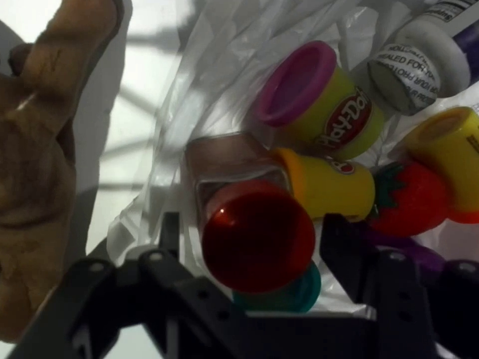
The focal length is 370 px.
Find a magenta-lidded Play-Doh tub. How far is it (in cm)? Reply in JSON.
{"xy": [323, 104], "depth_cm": 18.3}
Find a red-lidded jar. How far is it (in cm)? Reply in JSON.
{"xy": [253, 219], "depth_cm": 14.2}
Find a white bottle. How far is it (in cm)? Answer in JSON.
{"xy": [438, 55], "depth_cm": 18.1}
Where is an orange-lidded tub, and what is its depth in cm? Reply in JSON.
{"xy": [463, 159], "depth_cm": 20.0}
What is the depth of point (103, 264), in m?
0.113
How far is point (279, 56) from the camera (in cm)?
21.4
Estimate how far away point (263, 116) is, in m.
0.204
